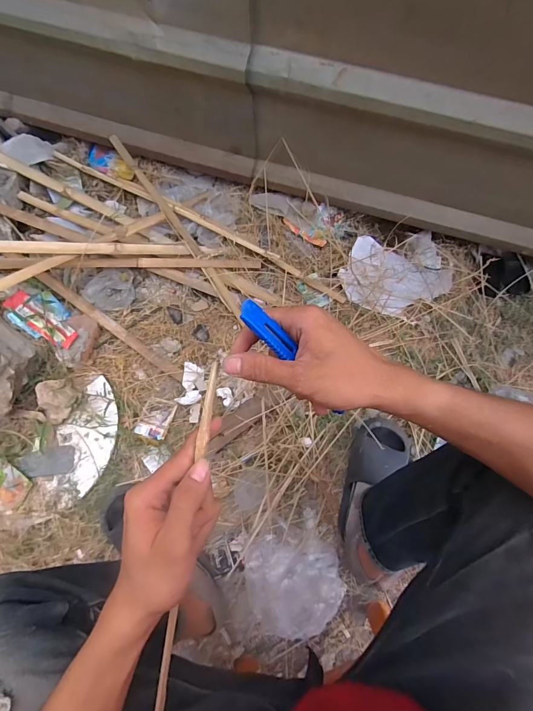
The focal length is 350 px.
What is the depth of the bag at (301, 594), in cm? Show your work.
Endpoints: (293, 541), (293, 640)
Actual size ~ 19.9 cm
Apparent size = 640 - 541 = 99 px
Depth = focal length * actual size / apparent size = 350 * 19.9 / 99 = 70.4 cm
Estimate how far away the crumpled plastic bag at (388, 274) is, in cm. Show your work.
Endpoints: (337, 274), (452, 274)
Actual size ~ 30.9 cm
Apparent size = 452 - 337 = 115 px
Depth = focal length * actual size / apparent size = 350 * 30.9 / 115 = 94.0 cm
